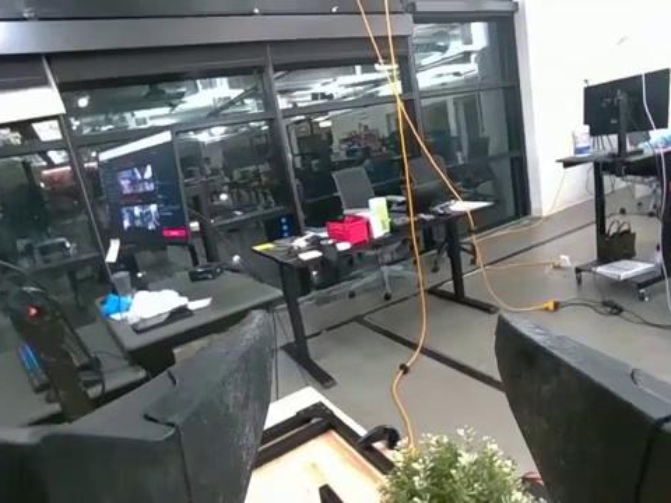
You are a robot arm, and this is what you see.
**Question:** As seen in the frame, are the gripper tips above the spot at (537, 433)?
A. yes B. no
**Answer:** A

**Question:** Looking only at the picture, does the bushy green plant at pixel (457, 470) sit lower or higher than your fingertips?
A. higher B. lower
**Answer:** B

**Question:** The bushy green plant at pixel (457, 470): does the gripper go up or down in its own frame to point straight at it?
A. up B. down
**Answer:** B

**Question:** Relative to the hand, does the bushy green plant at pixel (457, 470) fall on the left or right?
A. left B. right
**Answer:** B

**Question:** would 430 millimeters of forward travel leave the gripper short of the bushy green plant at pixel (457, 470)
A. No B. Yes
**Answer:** A

